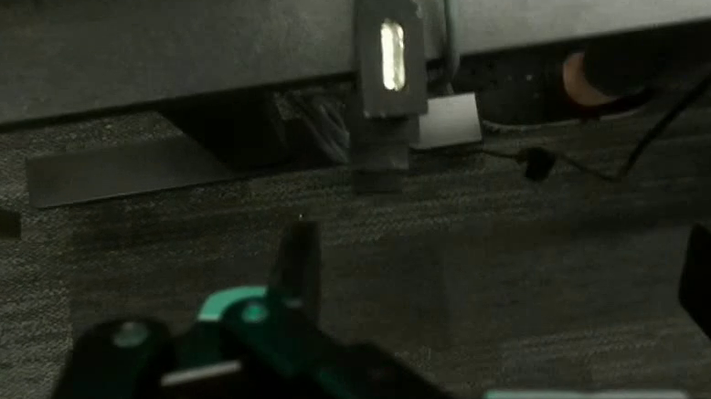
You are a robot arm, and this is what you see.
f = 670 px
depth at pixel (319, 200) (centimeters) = 106.1
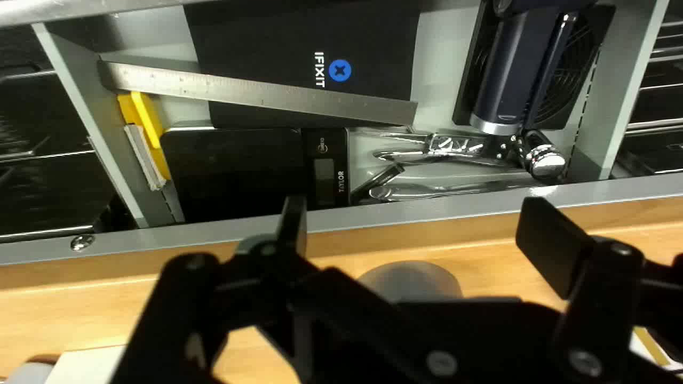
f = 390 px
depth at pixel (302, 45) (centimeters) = 34.8
